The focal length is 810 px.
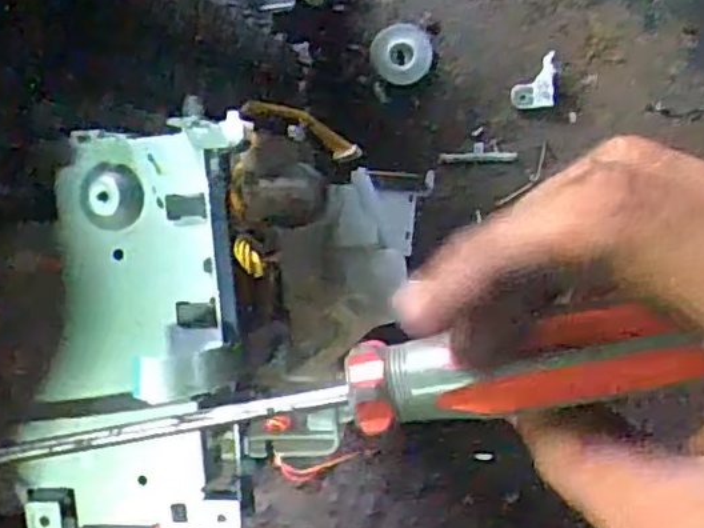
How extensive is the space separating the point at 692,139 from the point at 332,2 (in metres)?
0.27

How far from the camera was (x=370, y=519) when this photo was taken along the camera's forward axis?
1.936ft

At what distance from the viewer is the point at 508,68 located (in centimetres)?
56.9

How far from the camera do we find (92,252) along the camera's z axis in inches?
8.45

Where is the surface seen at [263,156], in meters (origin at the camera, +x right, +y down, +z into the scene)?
(-0.035, -0.042, 0.316)

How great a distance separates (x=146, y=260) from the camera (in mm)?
211

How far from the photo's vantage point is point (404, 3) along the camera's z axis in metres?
0.58

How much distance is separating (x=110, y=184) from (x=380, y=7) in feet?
1.37

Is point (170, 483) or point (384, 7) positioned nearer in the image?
point (170, 483)

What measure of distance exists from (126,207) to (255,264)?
37mm

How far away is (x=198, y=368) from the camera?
0.19 m

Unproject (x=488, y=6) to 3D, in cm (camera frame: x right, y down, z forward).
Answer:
(9.8, -18.6, 57.9)

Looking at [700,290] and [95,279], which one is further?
[95,279]

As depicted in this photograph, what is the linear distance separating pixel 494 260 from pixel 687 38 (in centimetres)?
49.2

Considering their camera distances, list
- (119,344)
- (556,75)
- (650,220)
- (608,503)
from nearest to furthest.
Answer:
(650,220) < (608,503) < (119,344) < (556,75)

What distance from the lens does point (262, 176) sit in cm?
31.8

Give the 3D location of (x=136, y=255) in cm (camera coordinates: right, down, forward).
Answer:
(-5.6, -0.2, 21.2)

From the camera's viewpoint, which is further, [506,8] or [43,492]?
[506,8]

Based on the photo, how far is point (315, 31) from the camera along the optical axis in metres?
0.58

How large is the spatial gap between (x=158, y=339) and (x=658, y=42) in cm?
47.7

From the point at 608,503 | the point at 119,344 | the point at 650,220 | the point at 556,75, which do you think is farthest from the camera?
the point at 556,75

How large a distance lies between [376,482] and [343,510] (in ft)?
0.11

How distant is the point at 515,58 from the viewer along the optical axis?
0.57 meters
